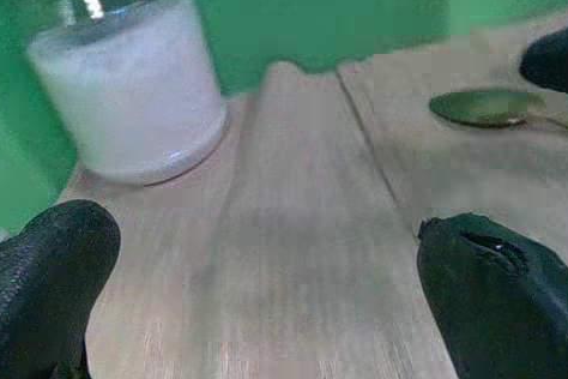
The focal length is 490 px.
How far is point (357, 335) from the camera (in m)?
0.196
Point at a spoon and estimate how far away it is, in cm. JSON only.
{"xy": [475, 107], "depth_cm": 28.4}
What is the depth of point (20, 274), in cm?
7.0
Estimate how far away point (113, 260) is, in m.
0.102
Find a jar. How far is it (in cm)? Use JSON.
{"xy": [118, 50], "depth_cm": 27.4}
